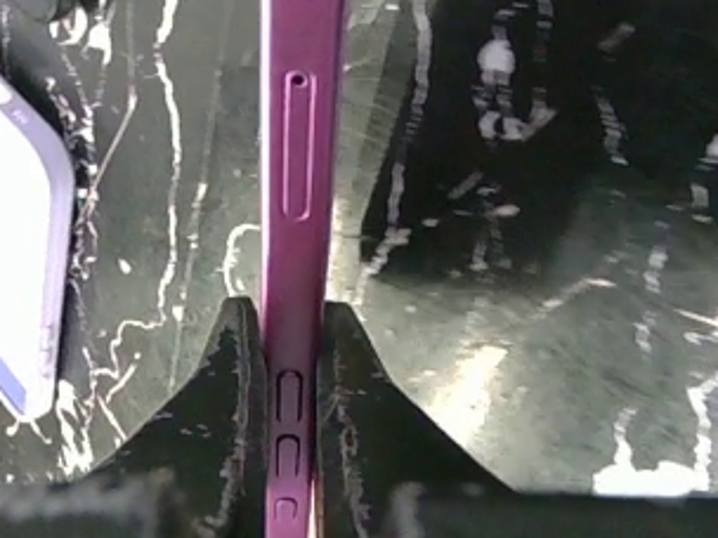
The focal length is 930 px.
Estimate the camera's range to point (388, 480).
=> Roughly 7.9cm from the viewpoint.
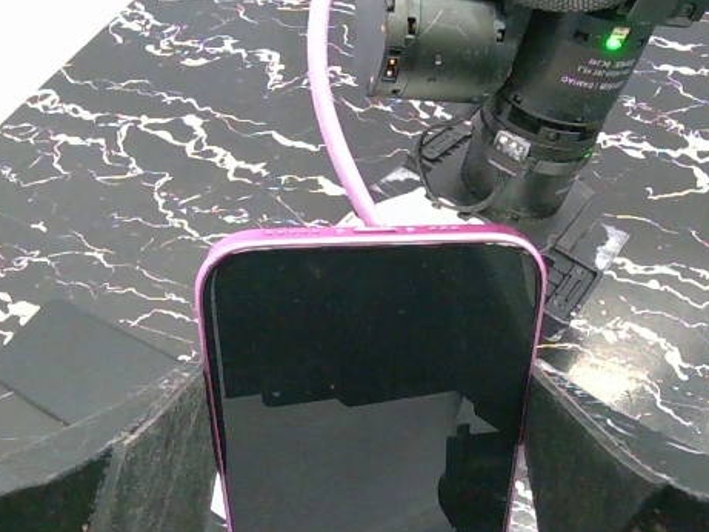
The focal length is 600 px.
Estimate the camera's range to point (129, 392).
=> Roughly 40.0cm from the viewpoint.
